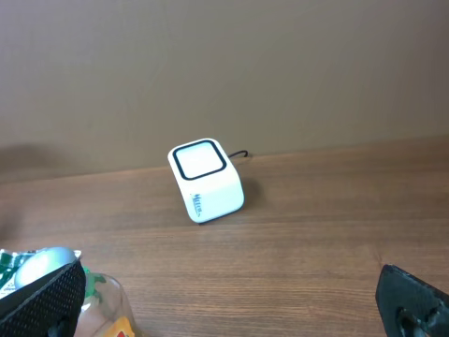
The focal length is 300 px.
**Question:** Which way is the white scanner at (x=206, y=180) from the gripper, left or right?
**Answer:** Left.

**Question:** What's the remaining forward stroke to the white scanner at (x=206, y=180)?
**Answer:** 32.9cm.

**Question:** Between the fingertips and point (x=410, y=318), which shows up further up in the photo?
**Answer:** The fingertips.

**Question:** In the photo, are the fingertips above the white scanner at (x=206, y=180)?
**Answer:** No.

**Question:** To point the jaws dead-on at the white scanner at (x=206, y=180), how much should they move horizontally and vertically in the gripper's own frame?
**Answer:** Left 3.9cm / down 13.2cm.

